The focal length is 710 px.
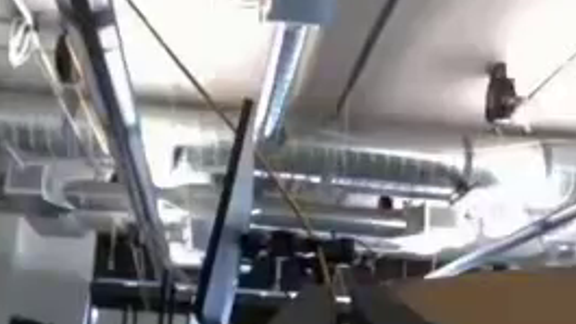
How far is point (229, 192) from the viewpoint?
112.1cm

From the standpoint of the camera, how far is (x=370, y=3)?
3.033 m

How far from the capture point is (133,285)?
4.354 meters

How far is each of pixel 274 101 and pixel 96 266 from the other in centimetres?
180.8

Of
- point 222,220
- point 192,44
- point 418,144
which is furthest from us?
point 418,144

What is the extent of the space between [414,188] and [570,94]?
99.2cm

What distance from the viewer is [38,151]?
397.6 cm

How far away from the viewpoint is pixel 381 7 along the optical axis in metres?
3.059

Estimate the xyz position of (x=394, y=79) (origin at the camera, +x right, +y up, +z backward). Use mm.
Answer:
(526, 407, -3552)

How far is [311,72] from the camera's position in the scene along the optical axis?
3.532m

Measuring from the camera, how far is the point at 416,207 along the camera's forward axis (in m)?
4.611

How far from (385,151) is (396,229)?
804 mm

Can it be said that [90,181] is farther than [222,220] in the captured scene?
Yes

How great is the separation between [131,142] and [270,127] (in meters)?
0.785

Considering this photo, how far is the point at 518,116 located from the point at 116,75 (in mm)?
2189

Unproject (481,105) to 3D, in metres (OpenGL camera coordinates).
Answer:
(1.003, 0.290, -3.712)

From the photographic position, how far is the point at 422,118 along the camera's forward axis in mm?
3865

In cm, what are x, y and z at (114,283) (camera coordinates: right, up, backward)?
(-109.0, -76.3, -434.7)

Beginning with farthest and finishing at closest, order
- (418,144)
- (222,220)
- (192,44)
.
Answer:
(418,144) → (192,44) → (222,220)

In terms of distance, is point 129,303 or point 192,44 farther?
point 129,303

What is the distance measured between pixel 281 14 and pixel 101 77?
0.705m

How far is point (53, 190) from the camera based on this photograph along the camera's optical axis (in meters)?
4.109
